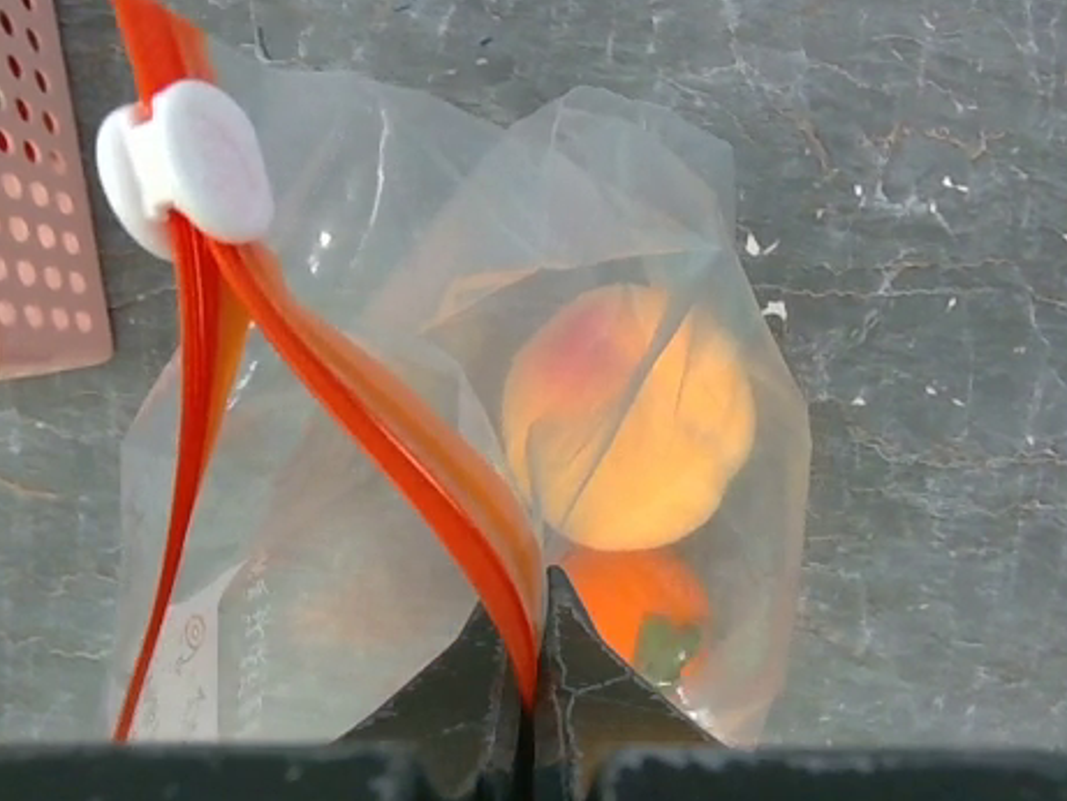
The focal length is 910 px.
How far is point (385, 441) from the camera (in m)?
0.108
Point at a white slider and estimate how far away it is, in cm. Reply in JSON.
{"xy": [186, 158], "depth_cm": 9.1}
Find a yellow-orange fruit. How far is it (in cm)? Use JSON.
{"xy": [630, 415], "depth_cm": 35.8}
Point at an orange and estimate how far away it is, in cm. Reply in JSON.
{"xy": [639, 600], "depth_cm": 36.0}
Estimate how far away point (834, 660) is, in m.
0.347
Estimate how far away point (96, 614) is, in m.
0.377
